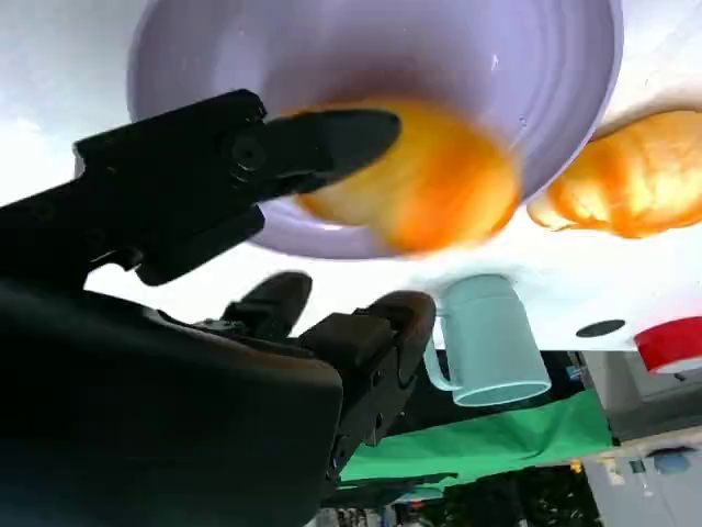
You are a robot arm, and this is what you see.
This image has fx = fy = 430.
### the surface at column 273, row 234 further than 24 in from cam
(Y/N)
N

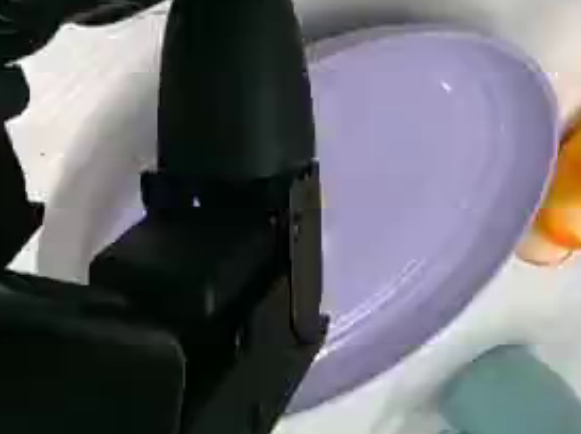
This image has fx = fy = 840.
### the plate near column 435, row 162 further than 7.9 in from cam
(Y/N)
Y

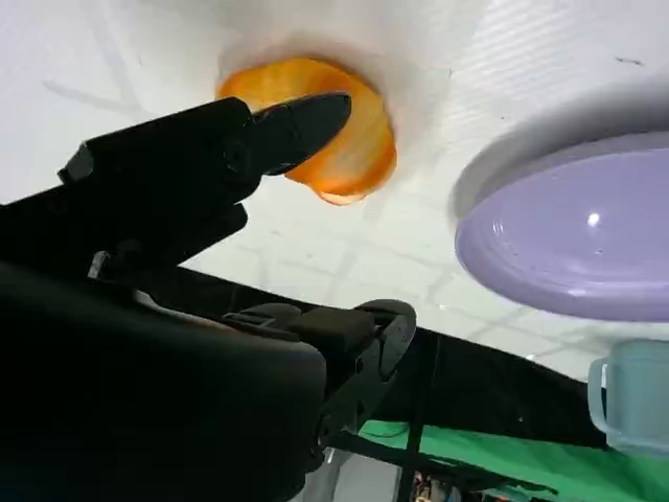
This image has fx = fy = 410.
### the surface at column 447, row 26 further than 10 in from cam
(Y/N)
N

